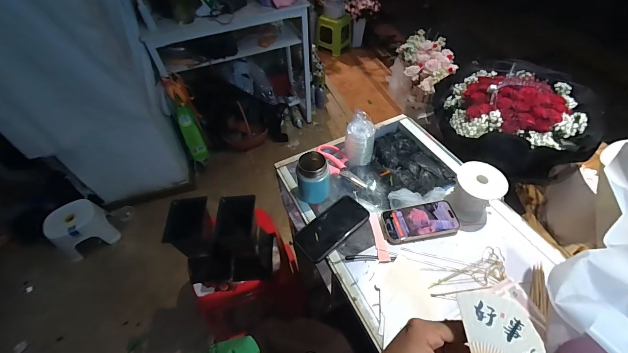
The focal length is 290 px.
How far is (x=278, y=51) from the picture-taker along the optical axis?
2.072 m

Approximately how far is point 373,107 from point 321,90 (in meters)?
0.521

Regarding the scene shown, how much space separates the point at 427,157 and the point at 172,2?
3.876ft

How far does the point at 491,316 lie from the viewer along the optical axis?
256 mm

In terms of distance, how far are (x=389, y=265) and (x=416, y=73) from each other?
1.007 metres

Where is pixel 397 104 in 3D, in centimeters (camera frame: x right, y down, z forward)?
(67.2, -57.4, 233.0)

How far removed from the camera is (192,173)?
1.578 metres

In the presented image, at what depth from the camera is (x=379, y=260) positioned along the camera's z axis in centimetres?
55.5

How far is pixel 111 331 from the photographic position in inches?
47.03

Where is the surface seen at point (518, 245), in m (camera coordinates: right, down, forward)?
(0.397, 0.135, 0.565)

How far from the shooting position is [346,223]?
1.975ft

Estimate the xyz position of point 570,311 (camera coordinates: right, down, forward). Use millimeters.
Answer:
(237, 125, 269)

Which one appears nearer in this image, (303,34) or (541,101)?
(541,101)

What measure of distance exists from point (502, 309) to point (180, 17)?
1.461 meters

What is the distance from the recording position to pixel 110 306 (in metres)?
1.224

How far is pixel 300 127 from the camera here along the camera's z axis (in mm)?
1912

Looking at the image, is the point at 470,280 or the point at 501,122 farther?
the point at 501,122

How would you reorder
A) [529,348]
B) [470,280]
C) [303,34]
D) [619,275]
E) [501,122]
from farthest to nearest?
[303,34]
[501,122]
[470,280]
[619,275]
[529,348]

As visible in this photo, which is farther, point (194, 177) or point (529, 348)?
point (194, 177)

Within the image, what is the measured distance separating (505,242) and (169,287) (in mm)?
1274

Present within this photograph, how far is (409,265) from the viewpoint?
0.547m

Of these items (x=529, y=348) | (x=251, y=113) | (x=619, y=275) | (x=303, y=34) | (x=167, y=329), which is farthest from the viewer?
(x=251, y=113)

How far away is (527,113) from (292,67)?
1.446 metres
